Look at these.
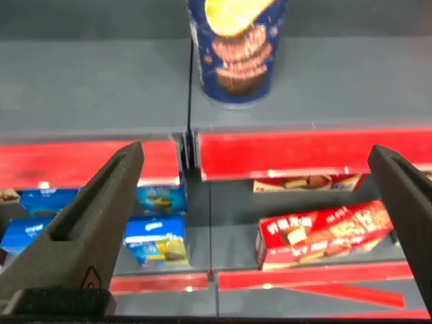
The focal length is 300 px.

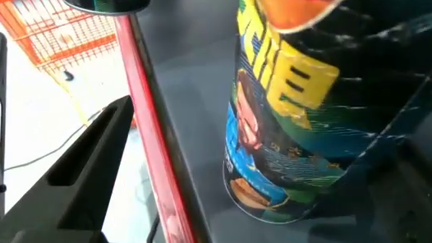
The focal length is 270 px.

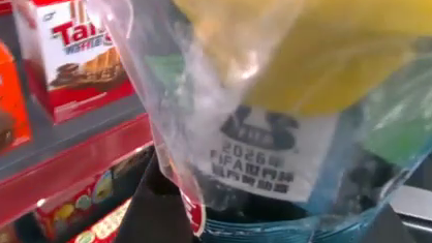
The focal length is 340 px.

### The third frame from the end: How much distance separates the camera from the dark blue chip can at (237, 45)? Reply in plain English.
23.9 centimeters from the camera.

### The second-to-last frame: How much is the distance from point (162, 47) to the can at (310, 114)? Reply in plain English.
That's roughly 22.1 centimeters.

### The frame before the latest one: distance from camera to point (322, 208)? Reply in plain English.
That's 18.2 centimeters.

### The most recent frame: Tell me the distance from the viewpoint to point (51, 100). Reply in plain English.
Depth: 33.6 centimeters.

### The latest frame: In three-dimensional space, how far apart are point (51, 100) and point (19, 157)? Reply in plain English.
My estimate is 6.1 centimeters.

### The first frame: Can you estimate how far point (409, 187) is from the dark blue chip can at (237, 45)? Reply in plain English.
They're about 18.5 centimeters apart.

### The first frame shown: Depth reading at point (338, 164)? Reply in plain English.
Approximately 26.9 centimeters.

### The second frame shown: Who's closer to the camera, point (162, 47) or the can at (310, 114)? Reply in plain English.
It looks like the can at (310, 114) is nearer.

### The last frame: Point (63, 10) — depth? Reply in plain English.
I'd say 28.1 centimeters.

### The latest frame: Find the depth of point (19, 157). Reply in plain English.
Point (19, 157) sits about 32.9 centimeters away.

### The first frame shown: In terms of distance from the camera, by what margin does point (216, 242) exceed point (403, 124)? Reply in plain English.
Estimated 35.7 centimeters.

